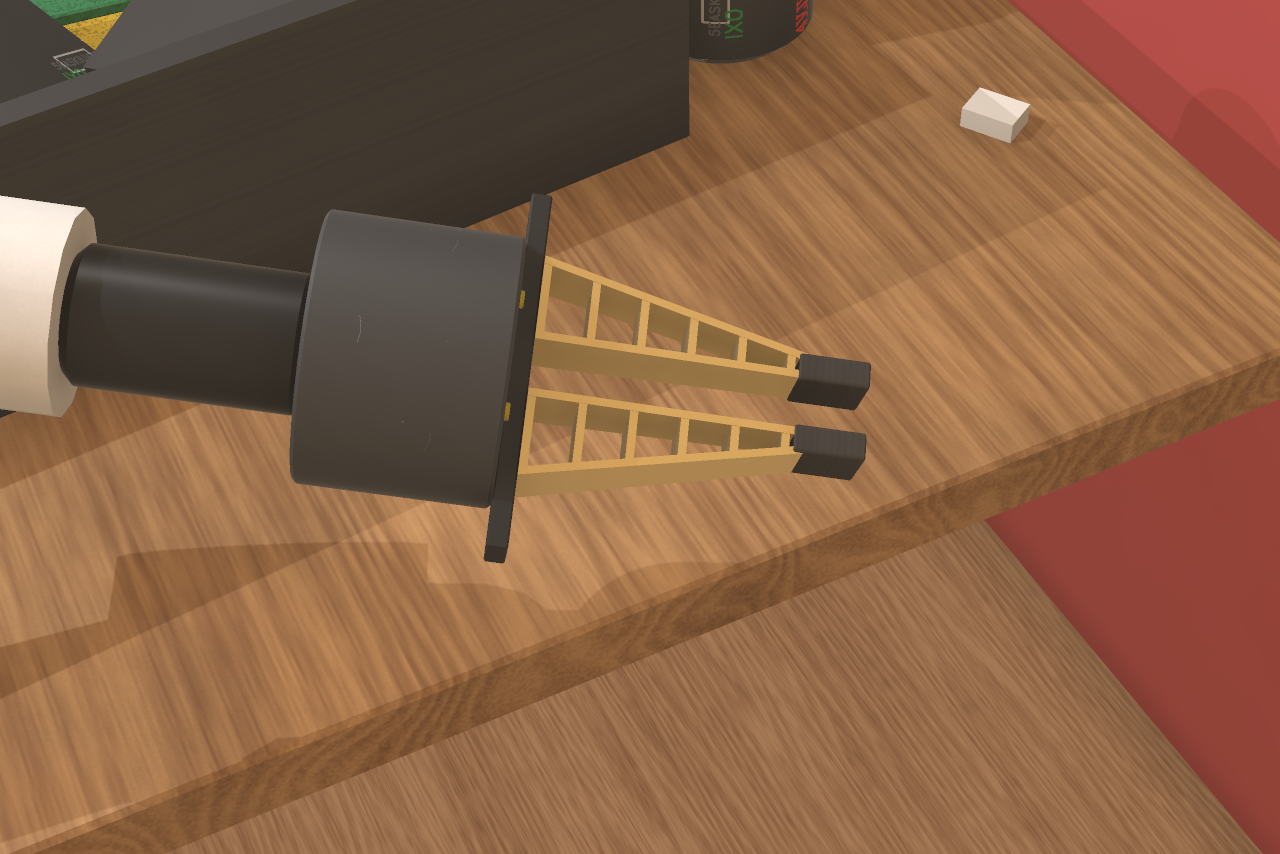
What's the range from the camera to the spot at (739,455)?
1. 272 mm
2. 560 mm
2

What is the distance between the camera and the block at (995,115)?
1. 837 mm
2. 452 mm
1

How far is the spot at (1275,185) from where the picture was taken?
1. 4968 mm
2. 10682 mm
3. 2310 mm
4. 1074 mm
4

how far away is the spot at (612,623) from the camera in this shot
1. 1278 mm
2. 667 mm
2

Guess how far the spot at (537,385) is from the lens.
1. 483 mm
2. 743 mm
2

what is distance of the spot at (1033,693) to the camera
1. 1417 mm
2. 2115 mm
1

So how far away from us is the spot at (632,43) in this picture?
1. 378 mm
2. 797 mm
2

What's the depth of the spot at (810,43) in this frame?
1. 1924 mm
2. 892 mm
2

